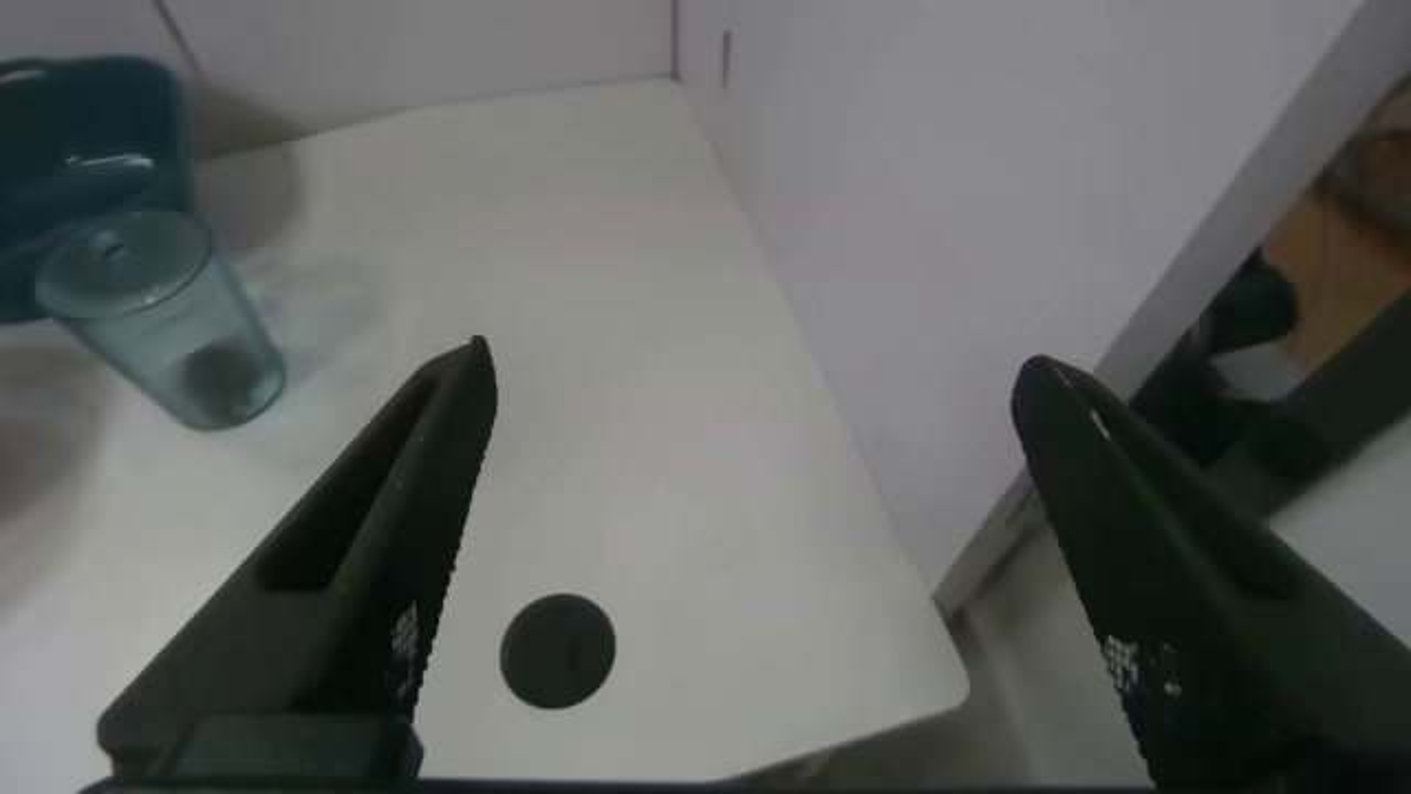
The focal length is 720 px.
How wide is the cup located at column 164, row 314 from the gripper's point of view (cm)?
About 7.7 centimeters.

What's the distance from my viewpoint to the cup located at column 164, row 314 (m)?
It's about 0.362 meters away.

